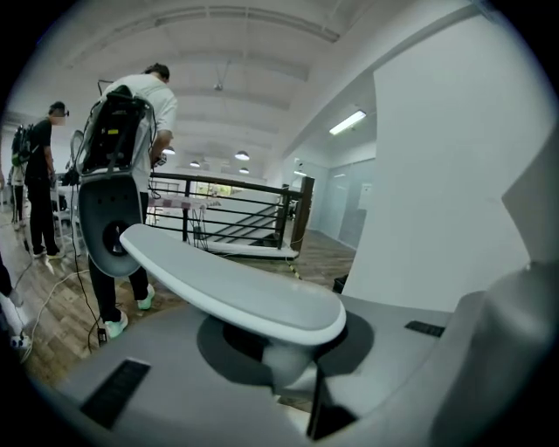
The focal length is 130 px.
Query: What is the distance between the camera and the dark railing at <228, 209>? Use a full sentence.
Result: The picture puts the dark railing at <228, 209> at a depth of 1.85 m.
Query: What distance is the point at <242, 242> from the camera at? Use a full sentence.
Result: The estimated depth of the point at <242, 242> from the camera is 2.32 m.
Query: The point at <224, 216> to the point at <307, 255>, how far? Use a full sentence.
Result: Going straight from the point at <224, 216> to the point at <307, 255> covers 1.56 m.
